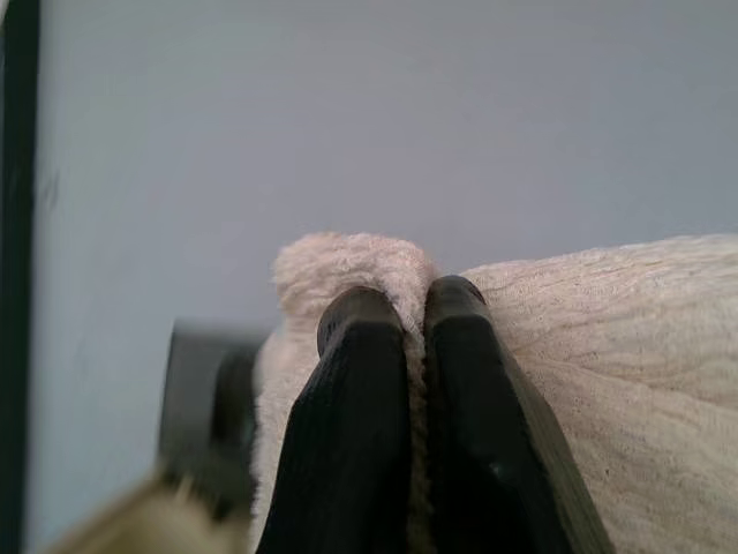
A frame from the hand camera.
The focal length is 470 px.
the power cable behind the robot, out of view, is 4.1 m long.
1. The spot at pixel [652, 397] — depth, in cm?
8.3cm.
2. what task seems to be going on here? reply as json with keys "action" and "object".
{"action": "gripping", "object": "pale cloth"}
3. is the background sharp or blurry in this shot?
the background is quite blurry, especially the dark object at the lower left.
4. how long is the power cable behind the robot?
the power cable is 4.1 m long.
5. Report the point-to-point distance between the spot at pixel [675, 531] and the cream towel near [552, 347]. (in cm)
3.5cm.
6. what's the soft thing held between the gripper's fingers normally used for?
it looks like a towel or cloth, which is normally used for wiping or drying things.
